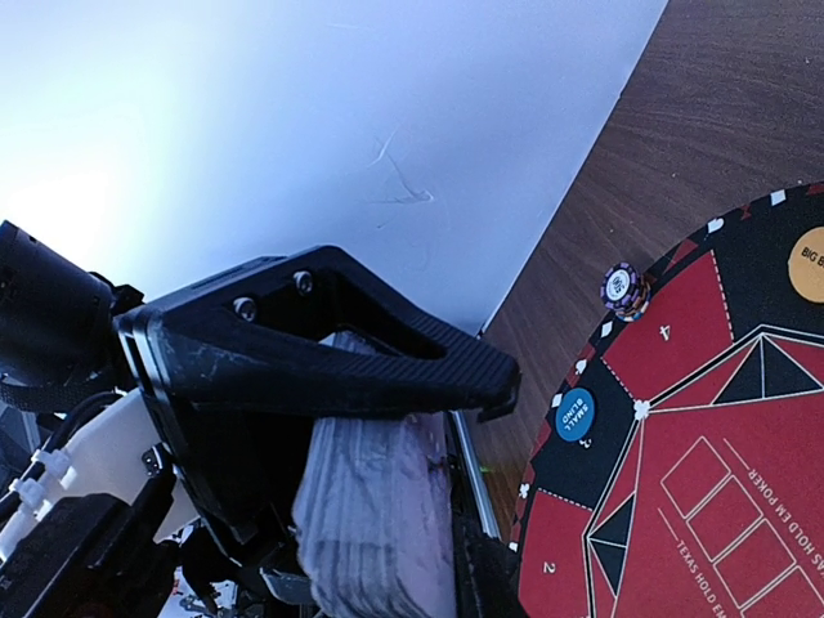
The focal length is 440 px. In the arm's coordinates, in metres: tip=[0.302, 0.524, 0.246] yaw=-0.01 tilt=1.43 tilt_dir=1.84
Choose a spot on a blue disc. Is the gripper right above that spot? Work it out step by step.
Blue disc: at (576, 411)
Spot straight below the gripper: (781, 540)
Gap right in the picture ≈ -0.121 m
Gap up in the picture ≈ 0.177 m
Picture right, in the arm's axes = (cos(yaw), sin(yaw)) = (cos(-0.01), sin(-0.01)) = (1.000, -0.010)
Picture up, in the arm's axes = (-sin(yaw), cos(yaw)) = (0.010, 1.000)
Move = gap right · picture right + gap up · picture up = -0.121 · (1.000, -0.010) + 0.177 · (0.010, 1.000) = (-0.119, 0.178) m
New position = tip + move = (0.302, 0.524) + (-0.119, 0.178) = (0.183, 0.702) m
Length of the move = √((-0.119)² + 0.178²) = 0.214 m
Lined up (within 0.02 m)? 0.214 ≥ 0.02, so no
